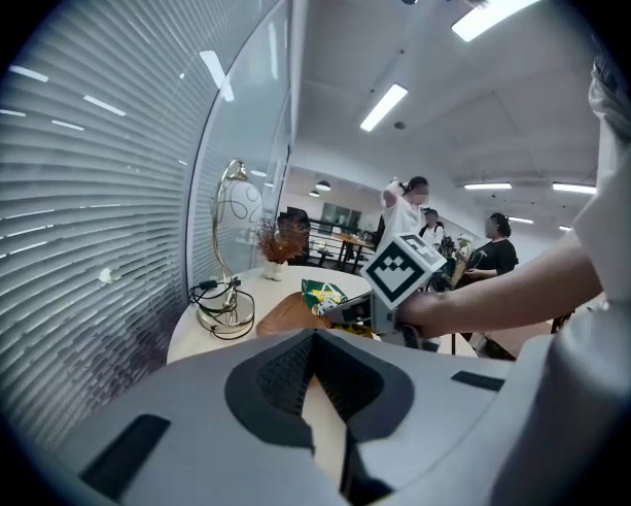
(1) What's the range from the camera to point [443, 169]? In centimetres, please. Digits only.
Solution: 317.2
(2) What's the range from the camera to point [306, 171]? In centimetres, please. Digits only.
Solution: 331.8
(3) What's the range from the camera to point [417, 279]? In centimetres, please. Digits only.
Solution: 14.5
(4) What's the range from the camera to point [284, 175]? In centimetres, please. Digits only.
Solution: 311.6
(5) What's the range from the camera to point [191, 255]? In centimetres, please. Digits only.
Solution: 47.9
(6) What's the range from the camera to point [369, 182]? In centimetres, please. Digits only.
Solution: 335.3
